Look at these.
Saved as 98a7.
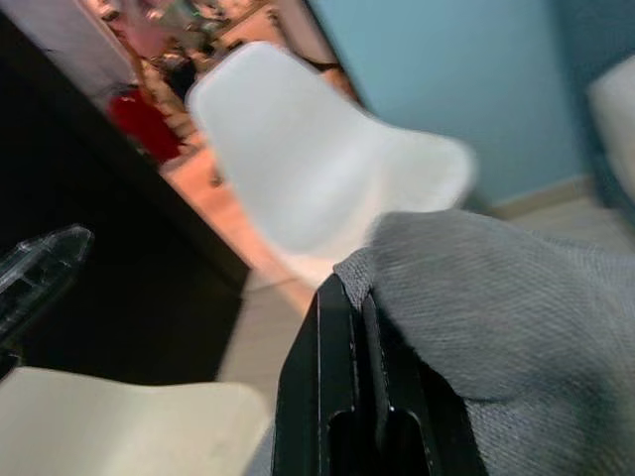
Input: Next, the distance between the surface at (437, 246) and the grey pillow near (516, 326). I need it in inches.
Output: ~0.7 in
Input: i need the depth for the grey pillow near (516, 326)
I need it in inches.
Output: ~2.4 in
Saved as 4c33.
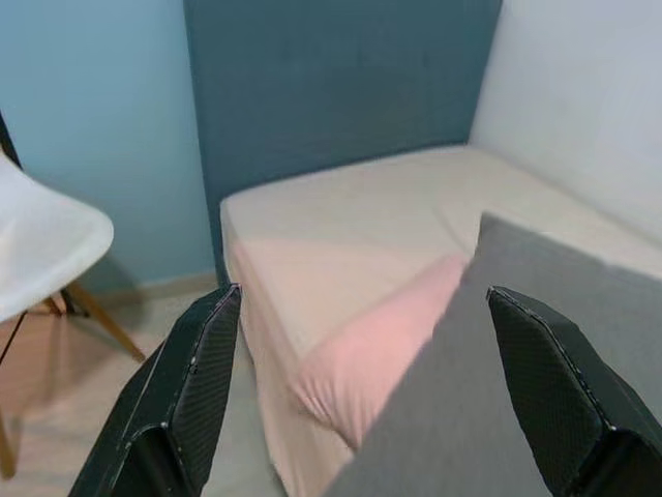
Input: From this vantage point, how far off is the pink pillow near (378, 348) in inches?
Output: ~20.3 in
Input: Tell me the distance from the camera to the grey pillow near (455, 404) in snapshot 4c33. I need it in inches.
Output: ~14.1 in
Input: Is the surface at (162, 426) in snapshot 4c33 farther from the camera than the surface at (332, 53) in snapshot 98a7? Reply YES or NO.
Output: NO
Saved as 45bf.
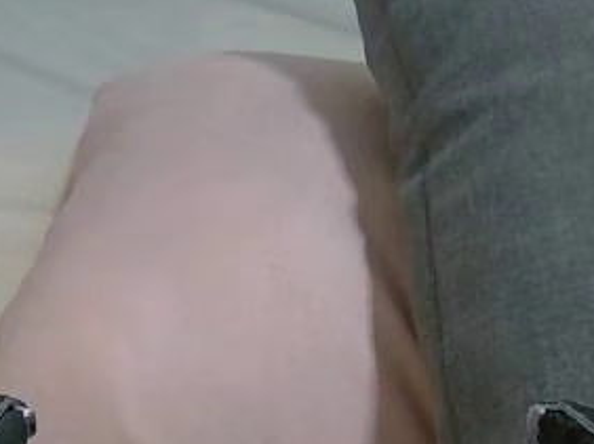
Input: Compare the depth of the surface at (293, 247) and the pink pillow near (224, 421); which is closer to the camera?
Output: the pink pillow near (224, 421)
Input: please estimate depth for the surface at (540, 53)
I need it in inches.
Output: ~10.7 in
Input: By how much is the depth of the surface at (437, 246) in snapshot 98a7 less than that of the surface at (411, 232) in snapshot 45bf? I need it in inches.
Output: 8.8 in
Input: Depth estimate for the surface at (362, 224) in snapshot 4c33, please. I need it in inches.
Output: ~36.9 in
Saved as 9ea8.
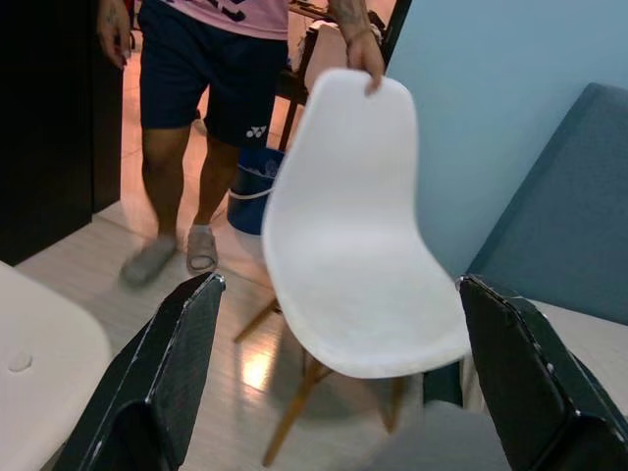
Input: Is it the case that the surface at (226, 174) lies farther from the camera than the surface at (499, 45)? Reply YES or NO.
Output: YES
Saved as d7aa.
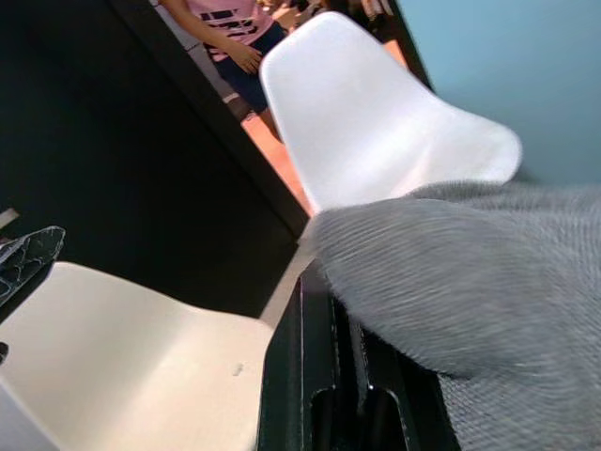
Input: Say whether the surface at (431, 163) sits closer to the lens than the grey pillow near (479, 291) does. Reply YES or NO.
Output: NO
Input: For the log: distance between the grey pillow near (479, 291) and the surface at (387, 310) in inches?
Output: ~0.6 in
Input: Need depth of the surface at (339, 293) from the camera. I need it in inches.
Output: ~2.8 in
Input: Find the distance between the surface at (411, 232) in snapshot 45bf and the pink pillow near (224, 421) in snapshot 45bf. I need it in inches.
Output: ~3.5 in
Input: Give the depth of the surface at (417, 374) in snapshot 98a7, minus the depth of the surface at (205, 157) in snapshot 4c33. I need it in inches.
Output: -38.8 in
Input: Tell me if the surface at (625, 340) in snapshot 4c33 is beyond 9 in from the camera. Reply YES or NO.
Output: YES
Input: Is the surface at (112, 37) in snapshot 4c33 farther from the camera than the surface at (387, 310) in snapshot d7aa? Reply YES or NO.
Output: YES
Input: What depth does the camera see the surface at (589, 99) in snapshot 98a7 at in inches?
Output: ~31.7 in
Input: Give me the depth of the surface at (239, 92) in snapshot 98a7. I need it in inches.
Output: ~35.7 in
